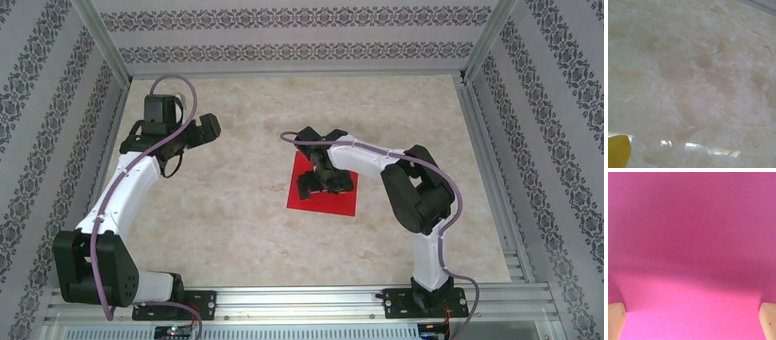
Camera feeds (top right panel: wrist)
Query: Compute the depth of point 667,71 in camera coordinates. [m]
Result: Estimated at 0.292m.
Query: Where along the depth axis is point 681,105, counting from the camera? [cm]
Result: Somewhere near 28.0cm.
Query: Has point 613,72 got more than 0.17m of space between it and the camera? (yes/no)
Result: yes
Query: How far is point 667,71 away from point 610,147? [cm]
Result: It's about 22.1cm.
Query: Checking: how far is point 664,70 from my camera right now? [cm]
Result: Its depth is about 29.1cm.
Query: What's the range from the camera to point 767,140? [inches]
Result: Estimated at 11.8in.
